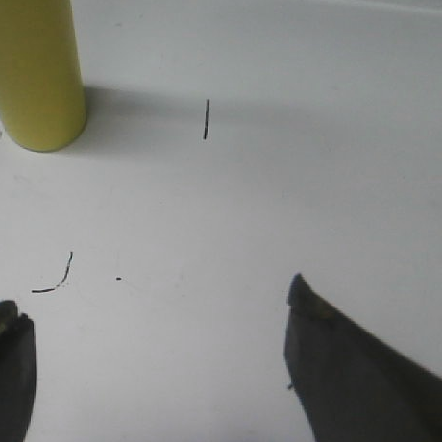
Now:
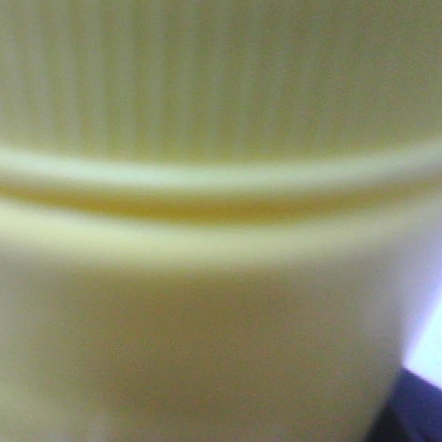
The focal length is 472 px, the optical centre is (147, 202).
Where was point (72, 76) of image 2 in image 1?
out of view
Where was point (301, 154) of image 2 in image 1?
out of view
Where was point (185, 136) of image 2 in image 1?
out of view
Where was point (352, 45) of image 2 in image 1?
out of view
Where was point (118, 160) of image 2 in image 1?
out of view
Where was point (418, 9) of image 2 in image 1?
out of view
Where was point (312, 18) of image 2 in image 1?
out of view
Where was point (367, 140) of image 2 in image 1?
out of view
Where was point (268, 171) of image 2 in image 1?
out of view
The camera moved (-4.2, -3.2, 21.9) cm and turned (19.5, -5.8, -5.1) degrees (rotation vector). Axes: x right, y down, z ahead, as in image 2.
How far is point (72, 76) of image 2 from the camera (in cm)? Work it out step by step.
In image 1: out of view, so can't triangulate
Depth ≈ 19.4 cm
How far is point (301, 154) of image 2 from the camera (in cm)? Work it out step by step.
In image 1: out of view, so can't triangulate
Depth ≈ 23.7 cm
